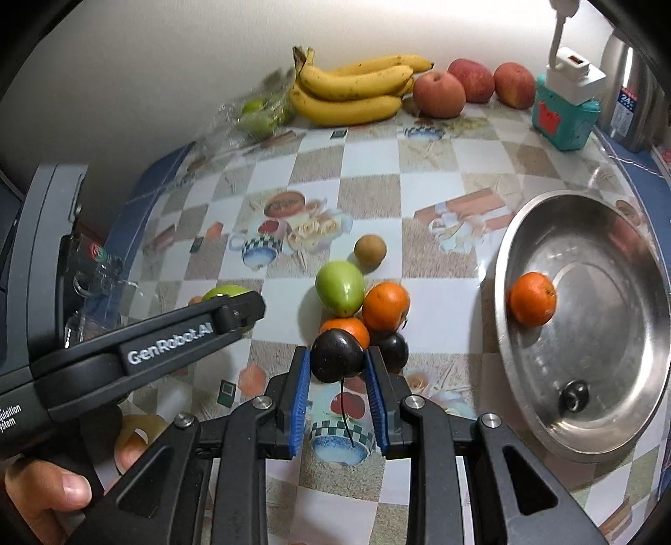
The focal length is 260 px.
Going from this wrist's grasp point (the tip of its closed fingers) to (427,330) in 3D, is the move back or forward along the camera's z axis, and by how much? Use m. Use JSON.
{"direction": "forward", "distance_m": 0.060}

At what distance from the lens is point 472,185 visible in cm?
22.2

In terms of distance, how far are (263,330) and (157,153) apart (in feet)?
2.221

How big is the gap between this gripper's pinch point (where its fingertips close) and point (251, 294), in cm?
6.5

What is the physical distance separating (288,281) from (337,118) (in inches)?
9.59

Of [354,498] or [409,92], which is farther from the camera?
[409,92]

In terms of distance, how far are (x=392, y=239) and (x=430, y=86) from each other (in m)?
0.224

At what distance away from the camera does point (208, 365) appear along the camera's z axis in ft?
0.775

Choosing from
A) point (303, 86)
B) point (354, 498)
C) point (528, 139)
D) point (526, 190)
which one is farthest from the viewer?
point (303, 86)

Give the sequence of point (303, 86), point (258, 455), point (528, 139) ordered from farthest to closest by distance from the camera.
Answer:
point (303, 86) > point (528, 139) > point (258, 455)

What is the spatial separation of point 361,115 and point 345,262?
9.34 inches

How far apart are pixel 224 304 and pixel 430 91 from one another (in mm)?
337

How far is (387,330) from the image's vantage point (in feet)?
0.595

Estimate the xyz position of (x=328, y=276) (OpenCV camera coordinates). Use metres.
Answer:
(-0.004, -0.009, 0.189)

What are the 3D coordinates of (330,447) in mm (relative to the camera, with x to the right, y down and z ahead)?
(-3, 125, 174)

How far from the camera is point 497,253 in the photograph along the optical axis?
0.192 metres

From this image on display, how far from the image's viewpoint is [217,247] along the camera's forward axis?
0.296 metres

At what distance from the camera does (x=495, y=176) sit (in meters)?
0.217

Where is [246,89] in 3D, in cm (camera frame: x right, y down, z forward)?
(-17.9, -40.7, 38.6)

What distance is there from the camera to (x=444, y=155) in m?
0.246

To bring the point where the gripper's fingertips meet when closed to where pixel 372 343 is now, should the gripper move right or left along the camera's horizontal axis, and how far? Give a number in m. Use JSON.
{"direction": "right", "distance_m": 0.027}

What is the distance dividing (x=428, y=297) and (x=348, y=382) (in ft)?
0.308

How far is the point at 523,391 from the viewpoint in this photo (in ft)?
0.403

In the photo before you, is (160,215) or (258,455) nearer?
(258,455)

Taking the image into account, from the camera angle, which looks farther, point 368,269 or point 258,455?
point 368,269

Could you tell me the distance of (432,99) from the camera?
0.245m

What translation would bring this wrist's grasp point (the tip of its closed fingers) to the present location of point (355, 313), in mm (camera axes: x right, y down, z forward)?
(14, -19, 54)
